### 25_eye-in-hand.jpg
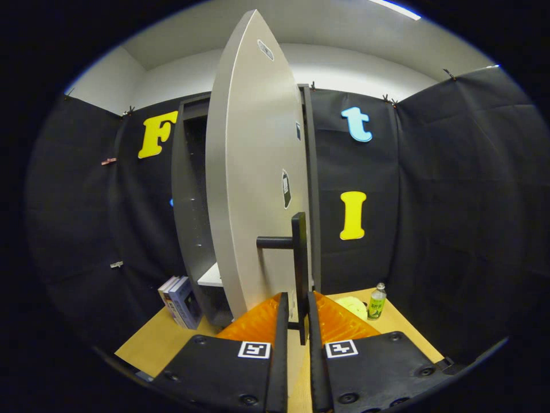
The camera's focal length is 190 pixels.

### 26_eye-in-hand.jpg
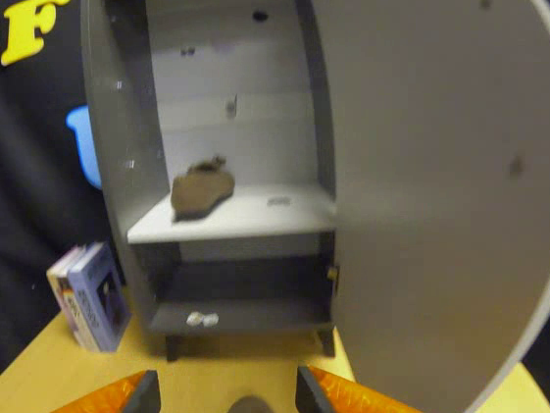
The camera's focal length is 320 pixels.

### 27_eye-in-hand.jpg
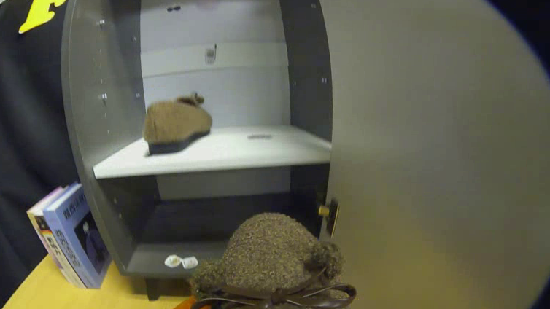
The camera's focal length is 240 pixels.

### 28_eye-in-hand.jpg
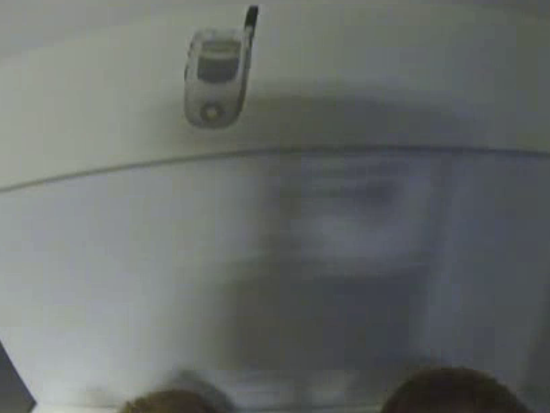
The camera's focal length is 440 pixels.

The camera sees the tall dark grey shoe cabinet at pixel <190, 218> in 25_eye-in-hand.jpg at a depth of 21 inches.
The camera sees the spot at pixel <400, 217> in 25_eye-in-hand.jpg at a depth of 36 inches.
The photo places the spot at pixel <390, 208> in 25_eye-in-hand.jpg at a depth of 36 inches.
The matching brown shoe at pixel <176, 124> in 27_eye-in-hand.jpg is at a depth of 12 inches.
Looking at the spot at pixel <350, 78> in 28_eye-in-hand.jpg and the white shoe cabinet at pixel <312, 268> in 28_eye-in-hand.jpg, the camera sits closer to the spot at pixel <350, 78> in 28_eye-in-hand.jpg.
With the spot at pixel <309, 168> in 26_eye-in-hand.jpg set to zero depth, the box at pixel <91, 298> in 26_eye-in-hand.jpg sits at -8 inches.
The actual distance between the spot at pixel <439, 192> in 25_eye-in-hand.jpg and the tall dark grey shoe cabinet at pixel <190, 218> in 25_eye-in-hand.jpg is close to 40 inches.
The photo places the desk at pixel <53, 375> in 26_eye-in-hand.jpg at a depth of 19 inches.
